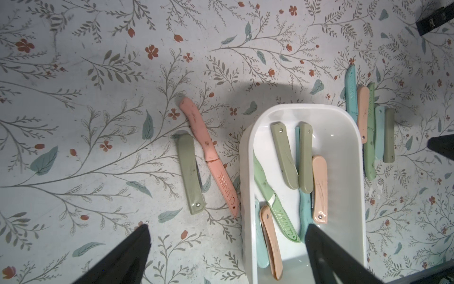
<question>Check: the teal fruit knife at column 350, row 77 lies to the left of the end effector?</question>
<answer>No.</answer>
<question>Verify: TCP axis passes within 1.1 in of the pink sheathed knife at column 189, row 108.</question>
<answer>No.</answer>
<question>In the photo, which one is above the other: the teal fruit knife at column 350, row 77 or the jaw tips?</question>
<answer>The teal fruit knife at column 350, row 77 appears above the jaw tips in the photo.</answer>
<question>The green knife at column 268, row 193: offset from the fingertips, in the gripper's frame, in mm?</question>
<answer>The TCP reaches the green knife at column 268, row 193 after a tool-frame translation of 62 mm to the right, 83 mm down and 115 mm forward.</answer>
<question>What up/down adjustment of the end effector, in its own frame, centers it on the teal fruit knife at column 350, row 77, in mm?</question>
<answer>The TCP, moving up or down in the tool frame to center on the teal fruit knife at column 350, row 77, needs to go 55 mm up.</answer>
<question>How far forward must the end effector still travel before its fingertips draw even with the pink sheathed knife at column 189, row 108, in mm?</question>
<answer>139 mm in the pointing direction.</answer>
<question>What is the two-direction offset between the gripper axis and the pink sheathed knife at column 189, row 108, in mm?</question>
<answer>Move the gripper 47 mm to the left and 30 mm up.</answer>
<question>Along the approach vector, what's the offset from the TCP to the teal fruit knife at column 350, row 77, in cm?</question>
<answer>The teal fruit knife at column 350, row 77 is 24.4 cm ahead.</answer>
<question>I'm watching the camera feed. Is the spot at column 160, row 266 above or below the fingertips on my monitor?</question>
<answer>In the 2D image, the spot at column 160, row 266 is below the fingertips.</answer>
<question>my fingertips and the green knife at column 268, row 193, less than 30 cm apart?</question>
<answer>Yes.</answer>
